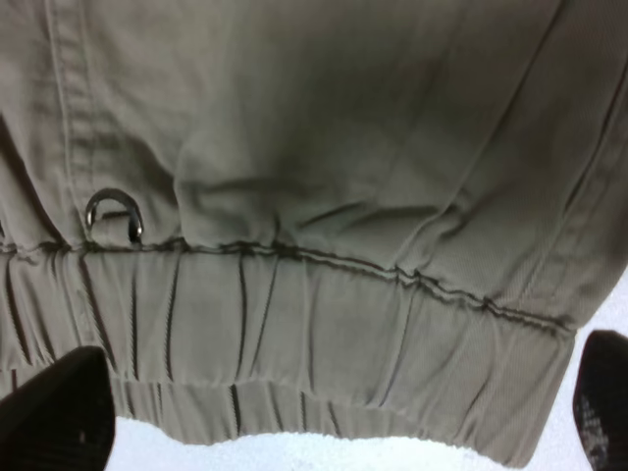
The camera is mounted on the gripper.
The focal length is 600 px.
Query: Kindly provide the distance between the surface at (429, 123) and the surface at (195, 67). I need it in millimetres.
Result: 65 mm
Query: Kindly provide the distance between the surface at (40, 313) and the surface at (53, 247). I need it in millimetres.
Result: 23 mm
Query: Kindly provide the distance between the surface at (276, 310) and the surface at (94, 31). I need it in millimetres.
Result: 93 mm
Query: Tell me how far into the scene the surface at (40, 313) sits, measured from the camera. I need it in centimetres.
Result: 18.8 cm
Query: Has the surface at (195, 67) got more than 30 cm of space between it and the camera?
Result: no
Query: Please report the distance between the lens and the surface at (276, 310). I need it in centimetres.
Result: 16.5 cm
